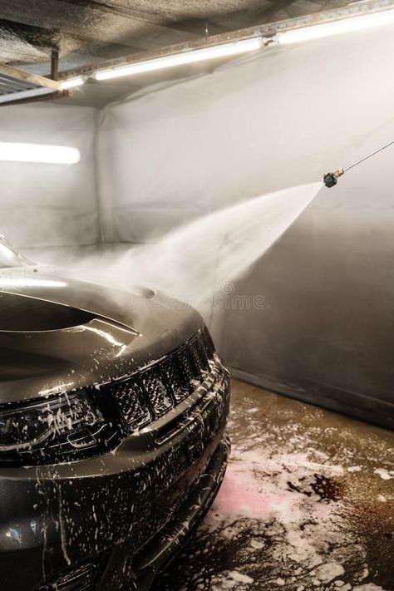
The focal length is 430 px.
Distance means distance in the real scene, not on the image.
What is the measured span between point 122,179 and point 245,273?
10.0 feet

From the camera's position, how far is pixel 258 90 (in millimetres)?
4828

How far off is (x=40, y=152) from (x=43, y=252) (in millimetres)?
1595

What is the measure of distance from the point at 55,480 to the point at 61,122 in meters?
6.85

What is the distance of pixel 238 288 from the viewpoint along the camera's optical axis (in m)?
5.49

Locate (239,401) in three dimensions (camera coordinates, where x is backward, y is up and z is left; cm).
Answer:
(-492, -120, -48)

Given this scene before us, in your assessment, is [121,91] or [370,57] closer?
[370,57]

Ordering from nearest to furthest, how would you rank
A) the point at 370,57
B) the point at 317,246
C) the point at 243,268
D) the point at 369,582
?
the point at 369,582 < the point at 370,57 < the point at 317,246 < the point at 243,268

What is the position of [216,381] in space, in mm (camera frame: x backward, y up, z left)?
(-2615, -520, -118)

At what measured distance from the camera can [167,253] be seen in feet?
21.0

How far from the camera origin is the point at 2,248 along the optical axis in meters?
3.65

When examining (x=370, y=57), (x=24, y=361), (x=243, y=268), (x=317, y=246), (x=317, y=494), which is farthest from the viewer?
(x=243, y=268)

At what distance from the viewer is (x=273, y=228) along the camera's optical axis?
5.04m

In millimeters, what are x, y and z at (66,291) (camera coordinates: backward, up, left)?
(-2633, 25, 793)

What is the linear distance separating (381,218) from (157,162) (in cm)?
353

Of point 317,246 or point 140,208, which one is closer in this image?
point 317,246

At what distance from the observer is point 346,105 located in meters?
4.11

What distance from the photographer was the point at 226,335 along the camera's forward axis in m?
5.69

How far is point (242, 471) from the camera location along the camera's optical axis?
3.54 m

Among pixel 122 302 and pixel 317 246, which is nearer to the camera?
pixel 122 302

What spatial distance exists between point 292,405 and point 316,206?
2.17m

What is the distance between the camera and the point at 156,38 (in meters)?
4.95

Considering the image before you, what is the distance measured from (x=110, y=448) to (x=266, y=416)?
301 centimetres
